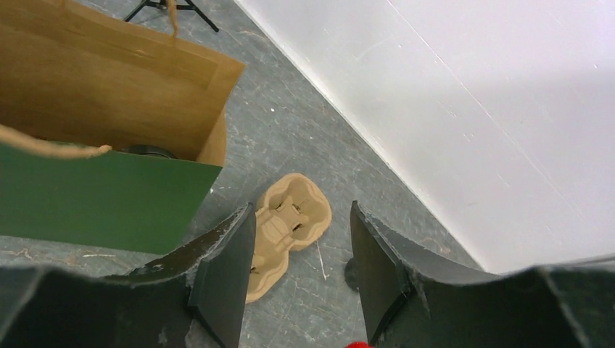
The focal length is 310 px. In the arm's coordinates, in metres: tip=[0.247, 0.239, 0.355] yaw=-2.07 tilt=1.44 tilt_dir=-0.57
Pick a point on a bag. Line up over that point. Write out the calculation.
Bag: pixel (109, 196)
Going straight down, the gripper lands at: (178, 305)
Gap right in the image ~ -0.099 m
Gap up in the image ~ 0.060 m
Image right, in the arm's axes = (cos(yaw), sin(yaw)) = (cos(-2.07), sin(-2.07)) = (-0.479, -0.878)
Image up, in the arm's axes = (-sin(yaw), cos(yaw)) = (0.878, -0.479)
Move = gap right * image right + gap up * image up = -0.099 * (-0.479, -0.878) + 0.060 * (0.878, -0.479) = (0.100, 0.058) m
Target = tip + move = (0.247, 0.239) + (0.100, 0.058) = (0.347, 0.297) m
Length of the move = sqrt(0.100**2 + 0.058**2) = 0.116 m
Lined up before the move (within 0.02 m)? 0.116 >= 0.02, so no
